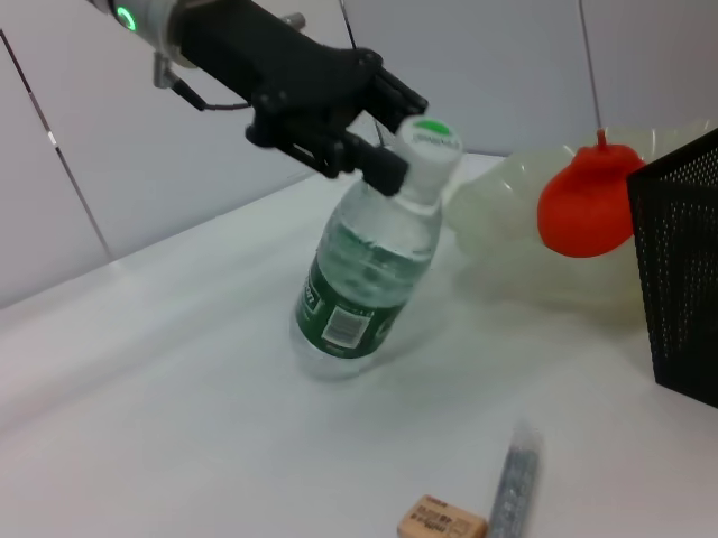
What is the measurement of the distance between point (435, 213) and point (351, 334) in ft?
0.295

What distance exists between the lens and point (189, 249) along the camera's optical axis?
798 millimetres

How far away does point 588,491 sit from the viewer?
291 mm

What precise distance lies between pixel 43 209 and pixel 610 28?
0.640m

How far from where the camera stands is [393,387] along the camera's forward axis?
0.407m

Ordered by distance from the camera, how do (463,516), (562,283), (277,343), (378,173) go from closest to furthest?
(463,516), (378,173), (562,283), (277,343)

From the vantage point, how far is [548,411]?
1.135 ft

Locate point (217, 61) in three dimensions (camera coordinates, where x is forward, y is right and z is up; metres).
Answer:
(0.356, -0.078, 0.109)

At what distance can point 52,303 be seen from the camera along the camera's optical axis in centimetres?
75.7

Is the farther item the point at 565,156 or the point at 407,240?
the point at 565,156

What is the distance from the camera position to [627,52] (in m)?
0.564

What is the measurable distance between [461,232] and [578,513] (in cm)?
23.8

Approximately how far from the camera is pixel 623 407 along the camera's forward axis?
0.332 m

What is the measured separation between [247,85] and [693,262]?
0.750ft

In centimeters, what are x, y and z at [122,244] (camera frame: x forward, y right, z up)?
(85.6, -30.5, 3.2)

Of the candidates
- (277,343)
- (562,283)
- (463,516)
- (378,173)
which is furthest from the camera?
(277,343)

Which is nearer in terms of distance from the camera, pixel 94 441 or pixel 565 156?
pixel 94 441

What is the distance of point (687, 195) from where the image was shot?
274mm

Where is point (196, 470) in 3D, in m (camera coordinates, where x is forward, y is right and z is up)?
(0.389, -0.097, -0.114)

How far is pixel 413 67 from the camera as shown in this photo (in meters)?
0.834

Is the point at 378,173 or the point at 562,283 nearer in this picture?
the point at 378,173

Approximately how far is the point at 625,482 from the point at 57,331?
1.841 ft

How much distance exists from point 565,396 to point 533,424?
2.6cm
